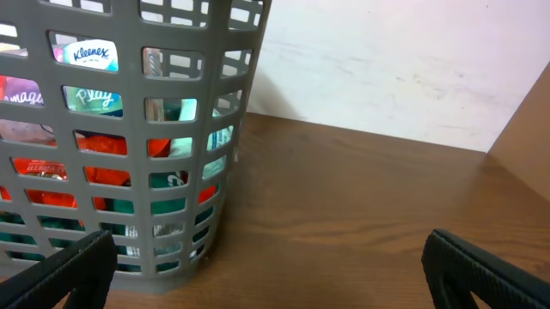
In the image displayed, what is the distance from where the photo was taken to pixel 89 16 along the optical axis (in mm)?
106

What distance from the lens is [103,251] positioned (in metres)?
0.088

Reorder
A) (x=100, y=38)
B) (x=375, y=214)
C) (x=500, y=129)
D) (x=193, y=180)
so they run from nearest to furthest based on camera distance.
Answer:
(x=100, y=38) → (x=193, y=180) → (x=375, y=214) → (x=500, y=129)

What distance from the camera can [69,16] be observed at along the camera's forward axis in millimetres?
106

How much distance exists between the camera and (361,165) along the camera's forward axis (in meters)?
0.513

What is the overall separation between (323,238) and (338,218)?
47 mm

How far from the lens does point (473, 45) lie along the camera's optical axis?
0.548m

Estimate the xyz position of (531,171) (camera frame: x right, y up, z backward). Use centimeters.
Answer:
(52.2, -3.6, -55.7)

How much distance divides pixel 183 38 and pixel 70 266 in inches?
3.58

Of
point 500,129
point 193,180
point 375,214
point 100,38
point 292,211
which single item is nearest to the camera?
point 100,38

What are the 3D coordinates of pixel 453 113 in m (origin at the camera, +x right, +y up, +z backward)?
(0.407, 0.089, -0.622)

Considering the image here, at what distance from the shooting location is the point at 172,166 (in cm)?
15.7

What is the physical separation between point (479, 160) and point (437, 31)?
308 mm

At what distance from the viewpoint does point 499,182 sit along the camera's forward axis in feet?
1.799

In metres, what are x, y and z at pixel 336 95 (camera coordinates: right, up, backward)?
(0.139, 0.125, -0.606)

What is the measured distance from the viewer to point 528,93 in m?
0.595

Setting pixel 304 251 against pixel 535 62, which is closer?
pixel 304 251

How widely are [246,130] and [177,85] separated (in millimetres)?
422

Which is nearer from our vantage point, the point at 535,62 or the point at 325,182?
the point at 325,182

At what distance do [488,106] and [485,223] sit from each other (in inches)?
12.69

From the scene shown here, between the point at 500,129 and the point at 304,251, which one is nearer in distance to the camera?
the point at 304,251

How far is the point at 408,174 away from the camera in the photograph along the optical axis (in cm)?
51.2

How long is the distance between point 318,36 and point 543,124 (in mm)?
482
